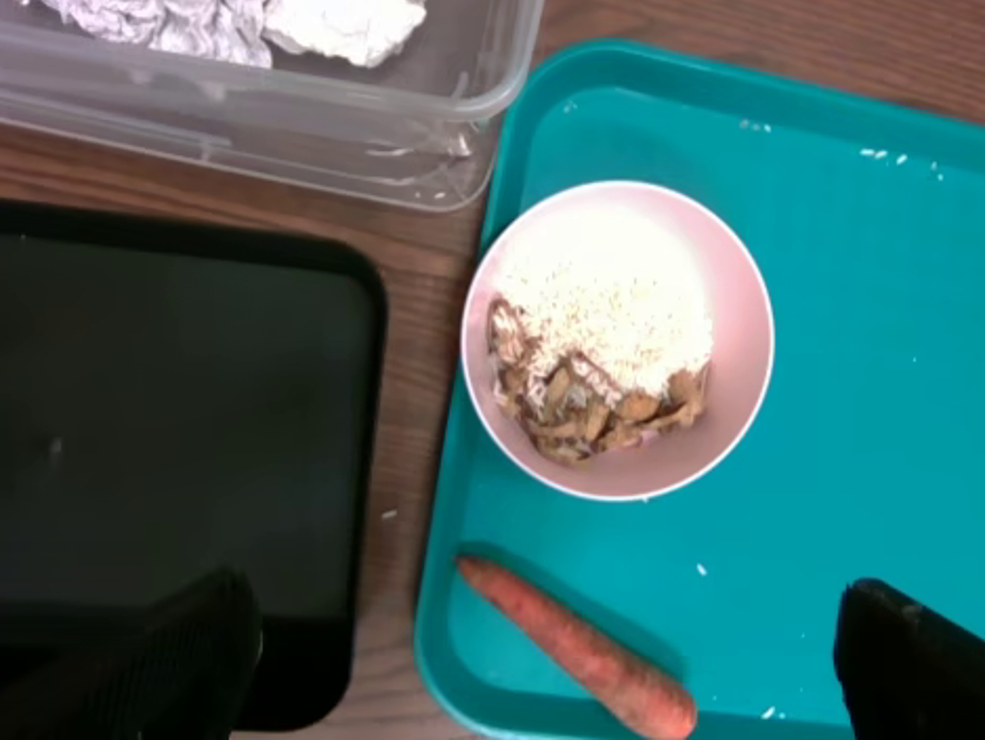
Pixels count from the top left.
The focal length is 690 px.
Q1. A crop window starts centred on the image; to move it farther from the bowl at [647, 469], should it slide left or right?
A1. left

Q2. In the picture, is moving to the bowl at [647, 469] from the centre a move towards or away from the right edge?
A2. towards

